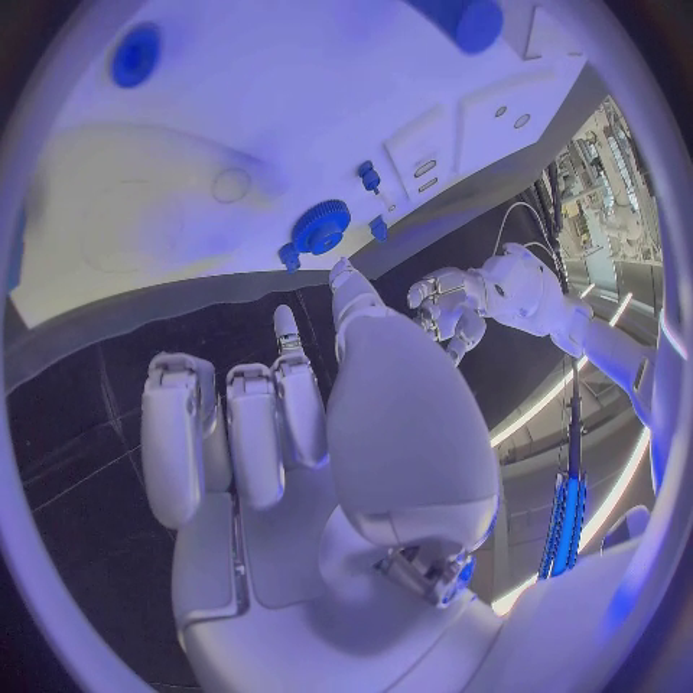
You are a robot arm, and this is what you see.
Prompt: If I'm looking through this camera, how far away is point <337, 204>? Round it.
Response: about 6 in

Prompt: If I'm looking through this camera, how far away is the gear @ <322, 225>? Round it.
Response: about 7 in

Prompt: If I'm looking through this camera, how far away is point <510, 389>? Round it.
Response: about 37 in

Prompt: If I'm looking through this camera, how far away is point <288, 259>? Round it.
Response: about 8 in

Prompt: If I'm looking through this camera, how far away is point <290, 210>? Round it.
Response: about 6 in

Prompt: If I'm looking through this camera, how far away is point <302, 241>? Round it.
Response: about 7 in

